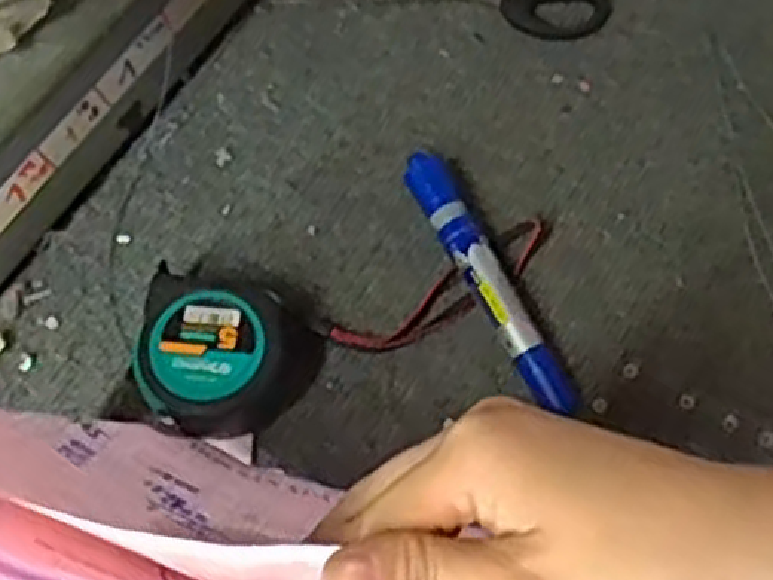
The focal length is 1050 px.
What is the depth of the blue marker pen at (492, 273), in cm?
47.6
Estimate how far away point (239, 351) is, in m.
0.43
